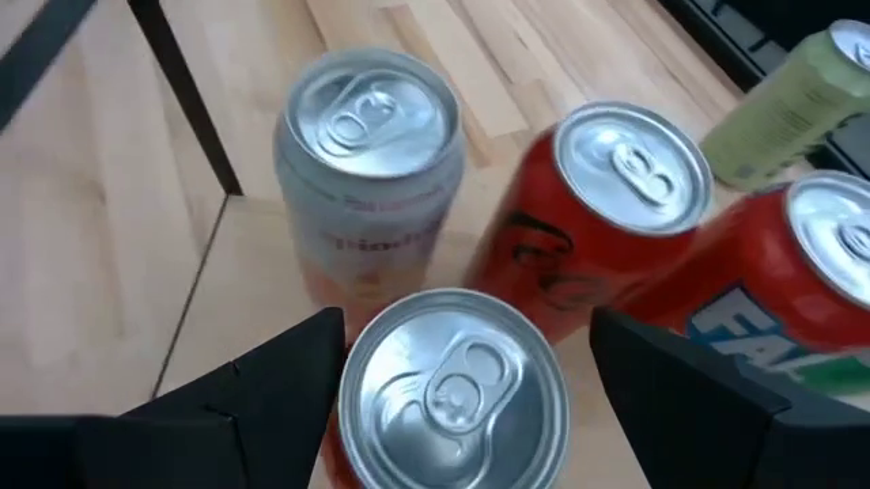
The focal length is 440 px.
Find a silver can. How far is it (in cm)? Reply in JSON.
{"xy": [367, 163], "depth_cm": 12.9}
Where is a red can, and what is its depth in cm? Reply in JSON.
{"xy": [453, 393], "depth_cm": 10.2}
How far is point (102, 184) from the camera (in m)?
0.292
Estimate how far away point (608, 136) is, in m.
0.147
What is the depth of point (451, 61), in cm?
39.9
